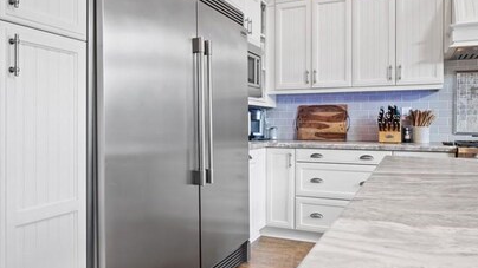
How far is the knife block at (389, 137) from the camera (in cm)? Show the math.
Edges: (378, 136), (401, 137)
Actual span: about 21.1 cm
Span in the image = sqrt((401 - 378)^2 + (137 - 136)^2) = 23 px
Focal length: about 380 px
Distance = focal length * actual span / span in the image = 380 * 21.1 / 23 = 348.6 cm
